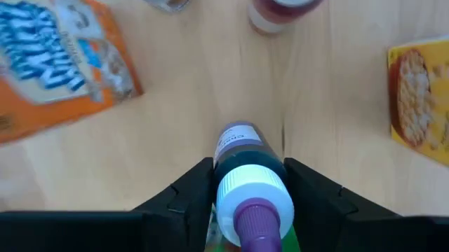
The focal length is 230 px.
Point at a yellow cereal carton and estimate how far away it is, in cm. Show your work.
Location: (418, 59)
Endpoints: (418, 43), (418, 151)
Size in pixels = 151 - 43 = 108 px
Physical size ~ 7.0 cm
Distance = focal length * physical size / size in pixels = 230 * 7.0 / 108 = 14.9 cm
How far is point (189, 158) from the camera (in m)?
0.20
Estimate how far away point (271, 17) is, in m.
0.11
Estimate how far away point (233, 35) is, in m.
0.17
